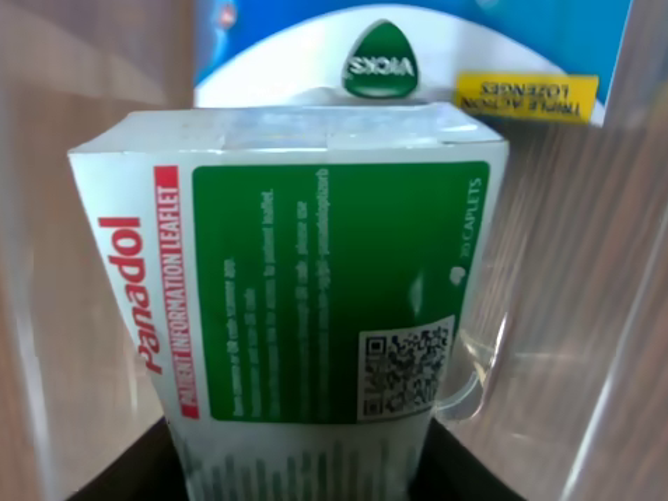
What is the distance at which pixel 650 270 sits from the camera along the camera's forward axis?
16.3 centimetres

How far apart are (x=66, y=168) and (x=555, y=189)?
19.7 cm

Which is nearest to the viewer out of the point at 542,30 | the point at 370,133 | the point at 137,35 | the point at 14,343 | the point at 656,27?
the point at 370,133

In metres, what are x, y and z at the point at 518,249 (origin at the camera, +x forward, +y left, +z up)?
(0.169, -0.067, 0.000)

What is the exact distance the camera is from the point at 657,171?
0.15 m

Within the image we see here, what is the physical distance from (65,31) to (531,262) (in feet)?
0.66

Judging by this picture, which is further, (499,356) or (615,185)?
(499,356)

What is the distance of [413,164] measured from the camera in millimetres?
51

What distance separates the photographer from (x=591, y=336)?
17.4 centimetres

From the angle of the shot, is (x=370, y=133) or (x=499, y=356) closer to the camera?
(x=370, y=133)

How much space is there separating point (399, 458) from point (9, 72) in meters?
0.21

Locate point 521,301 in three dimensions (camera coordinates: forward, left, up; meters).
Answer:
(0.175, -0.070, -0.019)

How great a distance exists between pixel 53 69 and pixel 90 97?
0.02 meters

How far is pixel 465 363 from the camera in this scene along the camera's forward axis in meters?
0.19

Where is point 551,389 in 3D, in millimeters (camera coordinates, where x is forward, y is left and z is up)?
(185, -86, -55)

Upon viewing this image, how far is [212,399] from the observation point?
0.06 m

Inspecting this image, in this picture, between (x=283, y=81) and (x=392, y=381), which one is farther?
(x=283, y=81)

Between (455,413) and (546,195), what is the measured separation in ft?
0.32

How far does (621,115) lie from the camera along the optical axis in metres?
0.15

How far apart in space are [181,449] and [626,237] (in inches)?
6.23

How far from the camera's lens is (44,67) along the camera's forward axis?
17.9 centimetres

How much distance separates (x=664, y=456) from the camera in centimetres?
18.5

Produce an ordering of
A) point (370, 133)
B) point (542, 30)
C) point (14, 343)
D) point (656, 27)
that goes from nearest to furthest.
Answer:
point (370, 133), point (542, 30), point (656, 27), point (14, 343)
